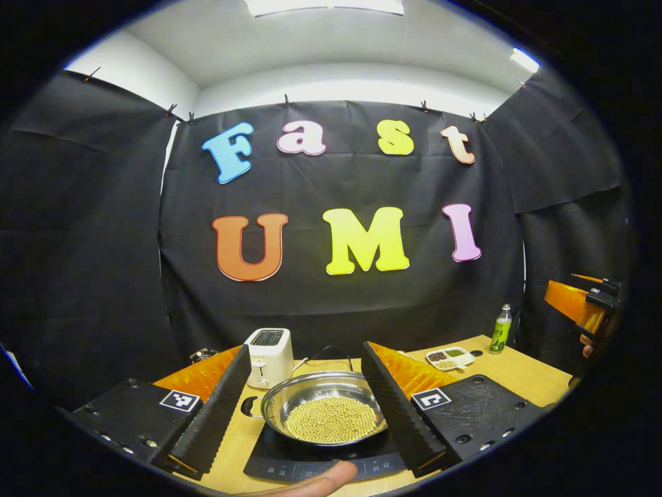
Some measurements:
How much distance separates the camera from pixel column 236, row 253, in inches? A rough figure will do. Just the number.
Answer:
31
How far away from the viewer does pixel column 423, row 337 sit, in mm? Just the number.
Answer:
814
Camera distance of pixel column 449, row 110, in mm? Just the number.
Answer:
1076
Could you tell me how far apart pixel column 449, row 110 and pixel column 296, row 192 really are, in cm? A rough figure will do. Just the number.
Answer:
130
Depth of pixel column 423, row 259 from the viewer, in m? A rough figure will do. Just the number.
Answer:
0.87
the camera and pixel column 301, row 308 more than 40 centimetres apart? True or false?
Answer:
True
